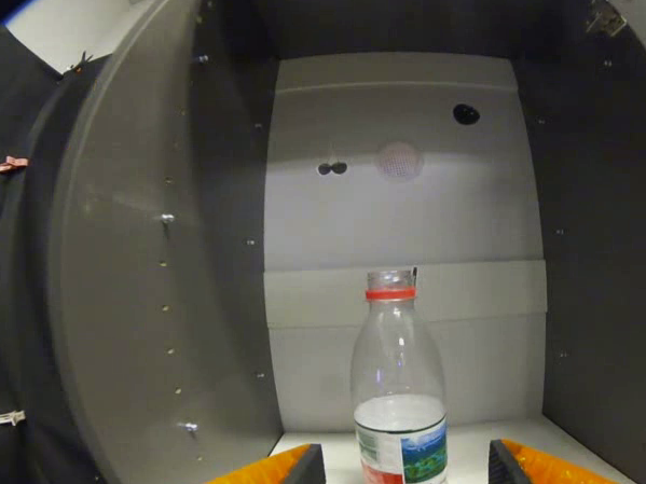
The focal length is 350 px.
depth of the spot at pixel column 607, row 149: 22.6 centimetres
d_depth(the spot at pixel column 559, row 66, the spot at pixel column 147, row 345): 9.5 centimetres
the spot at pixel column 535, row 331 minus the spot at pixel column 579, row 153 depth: 8.5 centimetres
